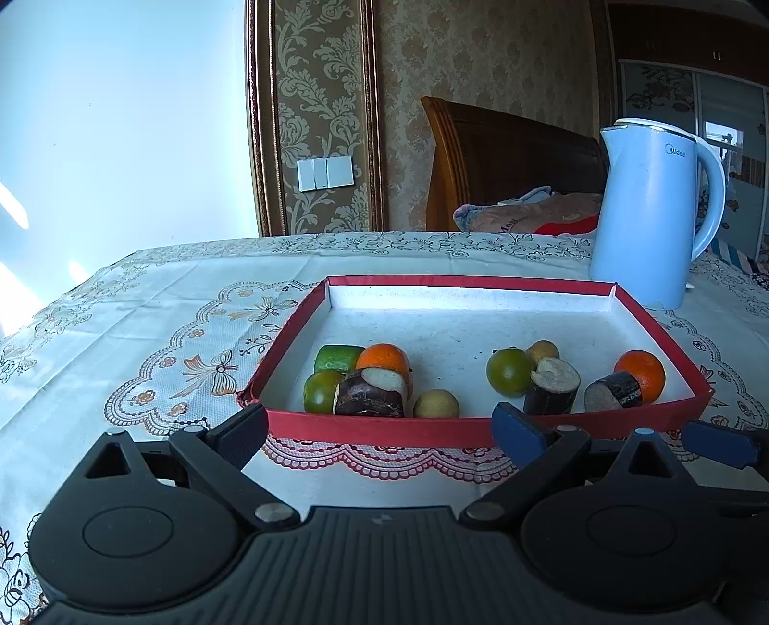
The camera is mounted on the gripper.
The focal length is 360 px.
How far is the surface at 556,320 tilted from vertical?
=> 88°
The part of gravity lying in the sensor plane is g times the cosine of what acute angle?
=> 27°
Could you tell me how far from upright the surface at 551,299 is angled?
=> 14°
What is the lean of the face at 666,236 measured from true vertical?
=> 8°
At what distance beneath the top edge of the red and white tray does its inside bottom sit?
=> 3.1 cm
